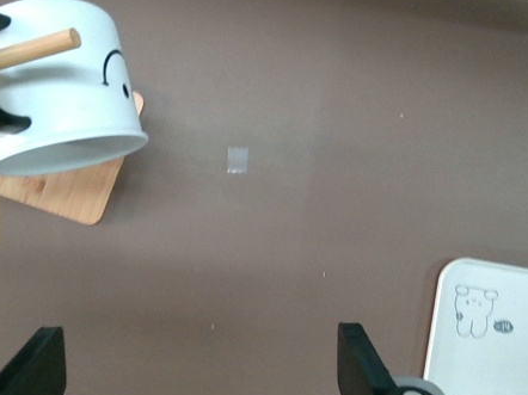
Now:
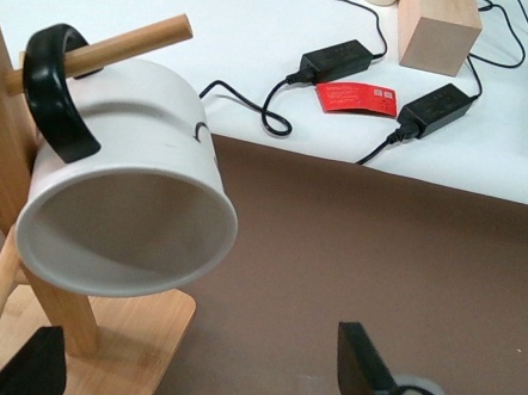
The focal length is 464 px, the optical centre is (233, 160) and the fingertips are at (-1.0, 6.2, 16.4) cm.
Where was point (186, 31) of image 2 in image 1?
[75, 44]
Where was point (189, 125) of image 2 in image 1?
[97, 72]
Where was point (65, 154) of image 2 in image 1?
[4, 131]
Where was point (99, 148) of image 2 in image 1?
[30, 122]
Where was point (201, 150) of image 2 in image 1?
[109, 91]
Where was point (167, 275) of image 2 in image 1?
[107, 150]
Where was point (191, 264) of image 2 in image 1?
[123, 148]
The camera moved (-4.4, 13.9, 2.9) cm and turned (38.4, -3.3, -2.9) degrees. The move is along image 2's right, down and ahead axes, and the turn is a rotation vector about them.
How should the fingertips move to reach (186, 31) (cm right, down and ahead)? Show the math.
Same point in image 1: (75, 44)
Lens distortion: small
Without the rotation = (75, 44) rotated by (-38.4, 3.3, 2.9) degrees = (95, 361)
Parallax in y = 361 - 31 = 330 px
Pixels from centre = 361 - 160 = 201 px
Depth = (focal length * move down - pixels from centre * move ahead) / parallax = (464 * 13.9 - 201 * 2.9) / 330 = (6449.6 - 582.9) / 330 = 5866.7 / 330 = 17.8 cm
Right of the camera = (x - centre x) * depth / focal length = (186 - 233) * 17.8 / 464 = -1.8 cm
Down from the camera = (y - centre y) * depth / focal length = (31 - 160) * 17.8 / 464 = -4.9 cm
Offset = (right, down, depth) - fingertips = (-1.8, -4.9, 17.8) - (-1.0, 6.2, 16.4) = (-0.8, -11.1, 1.4) cm
Between the fingers? no
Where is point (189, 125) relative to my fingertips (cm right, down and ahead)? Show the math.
Same point in image 1: (97, 72)
Lens distortion: small
Without the rotation = (97, 72) rotated by (-38.4, 3.3, 2.9) degrees = (111, 395)
Parallax in y = 395 - 125 = 270 px
Pixels from centre = 395 - 160 = 235 px
Depth = (focal length * move down - pixels from centre * move ahead) / parallax = (464 * 13.9 - 235 * 2.9) / 270 = (6449.6 - 681.5) / 270 = 5768.1 / 270 = 21.4 cm
Right of the camera = (x - centre x) * depth / focal length = (189 - 233) * 21.4 / 464 = -2.0 cm
Down from the camera = (y - centre y) * depth / focal length = (125 - 160) * 21.4 / 464 = -1.6 cm
Offset = (right, down, depth) - fingertips = (-2.0, -1.6, 21.4) - (-1.0, 6.2, 16.4) = (-1.0, -7.8, 5.0) cm
Between the fingers? no
